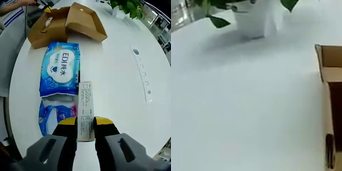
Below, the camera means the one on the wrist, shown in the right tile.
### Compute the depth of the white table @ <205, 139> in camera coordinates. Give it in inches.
About 11.2 in

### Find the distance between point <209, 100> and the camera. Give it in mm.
About 362 mm

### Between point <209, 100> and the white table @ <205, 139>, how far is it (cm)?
About 9.5 cm

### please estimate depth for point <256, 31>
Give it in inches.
About 20.7 in

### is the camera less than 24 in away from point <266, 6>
Yes

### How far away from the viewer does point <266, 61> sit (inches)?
About 16.2 in

